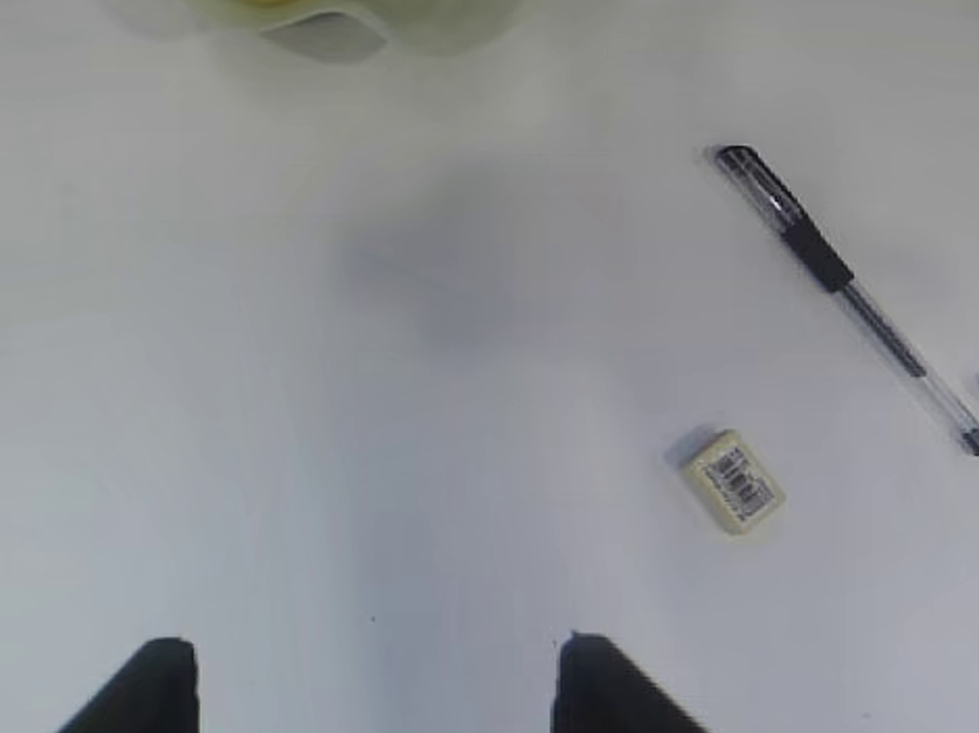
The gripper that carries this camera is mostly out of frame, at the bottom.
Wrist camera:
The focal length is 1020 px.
Q1. Compute the distance from the fingertips to the eraser at <732, 484>.
A1. Distance is 0.275 m.

